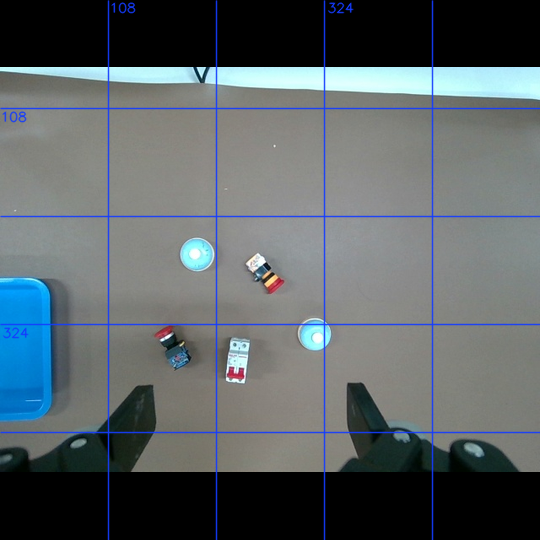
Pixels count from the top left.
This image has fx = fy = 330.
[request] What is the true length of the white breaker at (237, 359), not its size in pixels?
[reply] approximately 0.081 meters
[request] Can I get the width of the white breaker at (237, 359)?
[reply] approximately 0.038 meters
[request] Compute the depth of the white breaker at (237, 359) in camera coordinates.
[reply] approximately 0.585 meters
